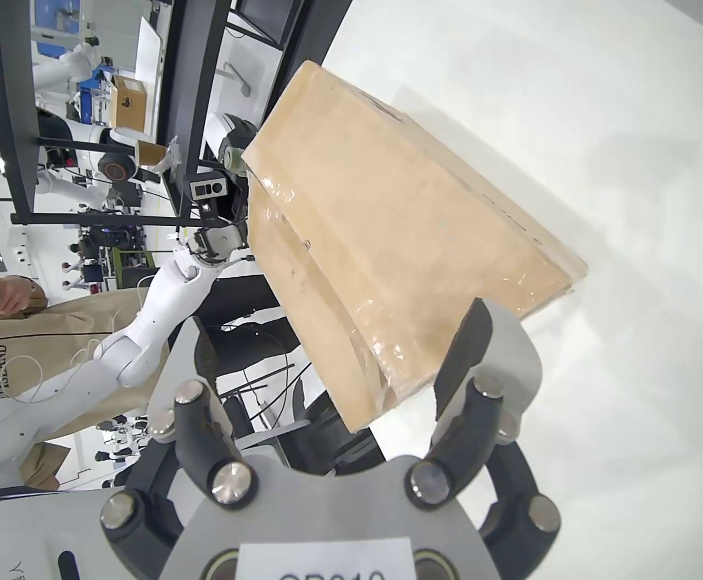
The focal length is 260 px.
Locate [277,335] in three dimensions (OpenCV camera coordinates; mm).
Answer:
(-240, 174, 987)

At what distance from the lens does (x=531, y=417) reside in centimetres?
29.1

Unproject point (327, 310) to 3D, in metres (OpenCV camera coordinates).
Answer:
(-0.015, 0.022, 0.270)

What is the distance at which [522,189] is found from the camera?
0.272 meters

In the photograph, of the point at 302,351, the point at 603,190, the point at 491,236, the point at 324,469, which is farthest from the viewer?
the point at 302,351

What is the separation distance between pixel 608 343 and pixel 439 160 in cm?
23.9

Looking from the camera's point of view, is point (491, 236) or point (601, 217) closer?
point (491, 236)

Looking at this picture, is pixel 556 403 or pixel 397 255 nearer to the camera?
pixel 397 255

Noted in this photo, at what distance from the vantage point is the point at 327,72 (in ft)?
0.786

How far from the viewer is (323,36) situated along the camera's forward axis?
0.716 metres

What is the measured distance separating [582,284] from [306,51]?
96.8 cm

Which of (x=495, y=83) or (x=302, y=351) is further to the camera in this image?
(x=302, y=351)

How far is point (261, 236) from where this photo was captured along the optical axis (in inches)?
13.78

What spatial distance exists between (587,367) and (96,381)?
0.756m

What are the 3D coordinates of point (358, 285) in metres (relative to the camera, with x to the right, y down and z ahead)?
(0.014, -0.002, 0.212)

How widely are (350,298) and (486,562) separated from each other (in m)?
0.177

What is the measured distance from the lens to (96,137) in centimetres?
105.2

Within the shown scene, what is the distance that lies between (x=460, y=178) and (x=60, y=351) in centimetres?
79.5

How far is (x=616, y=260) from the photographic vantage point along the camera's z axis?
0.731 feet

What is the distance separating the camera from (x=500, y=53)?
0.263m

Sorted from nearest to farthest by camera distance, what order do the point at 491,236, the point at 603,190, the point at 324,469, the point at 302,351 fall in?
the point at 491,236, the point at 603,190, the point at 324,469, the point at 302,351

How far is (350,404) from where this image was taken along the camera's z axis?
0.261 meters

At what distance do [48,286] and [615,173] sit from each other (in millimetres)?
4403
